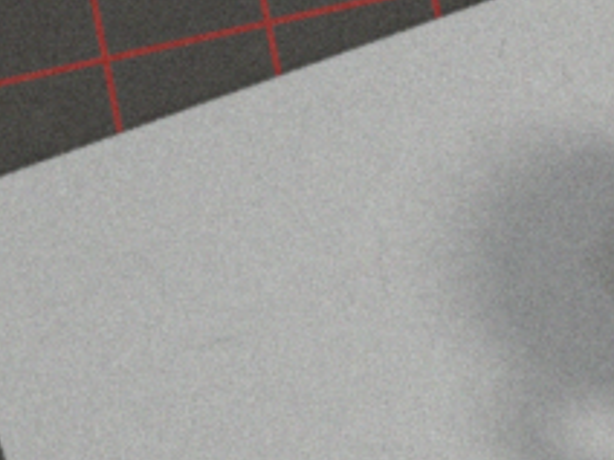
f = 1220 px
Give me the depth of the spot at pixel <456, 345>. Use centimetres. Answer: approx. 36.0 centimeters
Give me the depth of the spot at pixel <372, 18>. Use centimetres. Answer: approx. 37.9 centimeters
Give me the depth of the spot at pixel <612, 201>. Use centimetres. Answer: approx. 35.6 centimeters
Give me the depth of the spot at pixel <291, 394>. Use centimetres. Answer: approx. 36.8 centimeters
Give me the depth of the spot at pixel <522, 290>. Use centimetres. Answer: approx. 35.8 centimeters
Give me the depth of the spot at pixel <589, 365>. Use centimetres. Answer: approx. 35.1 centimeters
